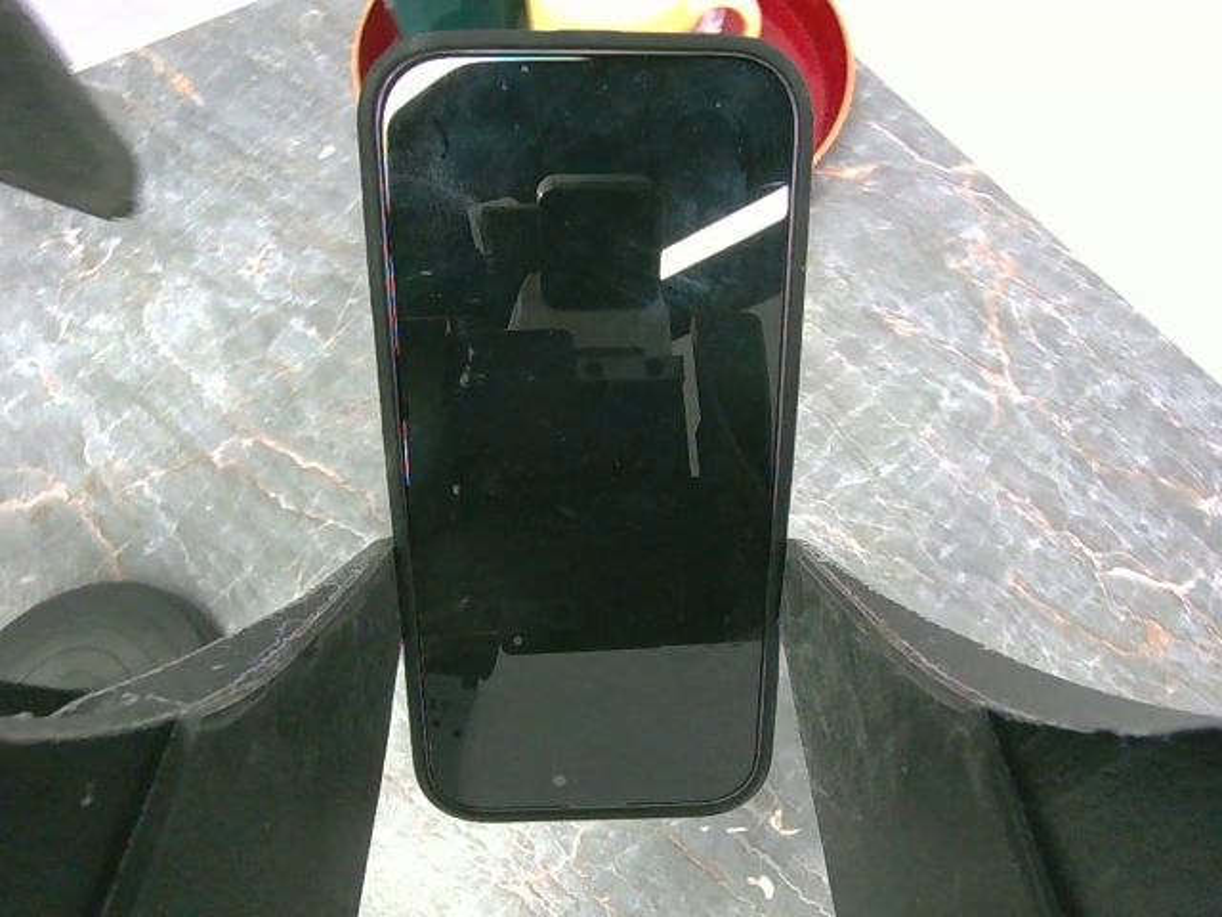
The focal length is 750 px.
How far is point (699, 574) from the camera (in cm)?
14.4
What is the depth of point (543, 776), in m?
0.155
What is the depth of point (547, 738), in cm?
15.2
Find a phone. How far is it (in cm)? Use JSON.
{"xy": [587, 199], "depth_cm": 12.4}
